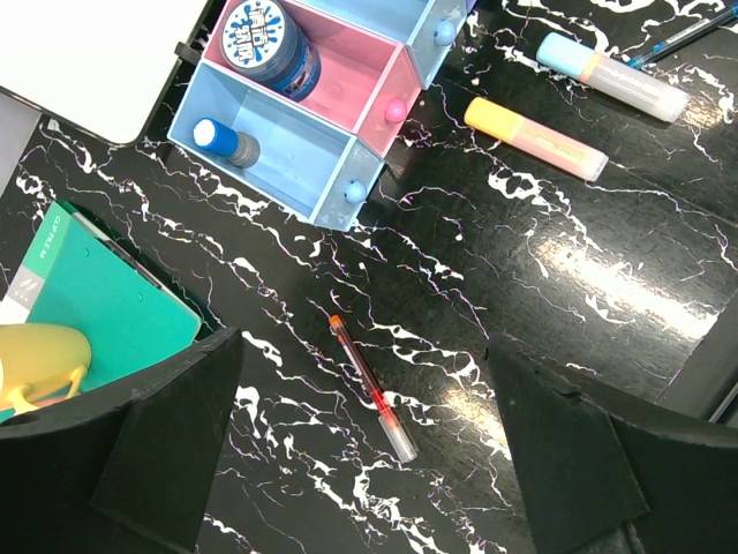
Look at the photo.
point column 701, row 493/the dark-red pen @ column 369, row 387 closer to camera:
Point column 701, row 493
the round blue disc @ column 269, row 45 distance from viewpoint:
36.4 cm
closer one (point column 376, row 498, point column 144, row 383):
Point column 144, row 383
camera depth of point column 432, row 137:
39.8 cm
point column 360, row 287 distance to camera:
41.1 cm
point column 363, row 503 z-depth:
40.1 cm
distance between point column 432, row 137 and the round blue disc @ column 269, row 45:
15.6 cm
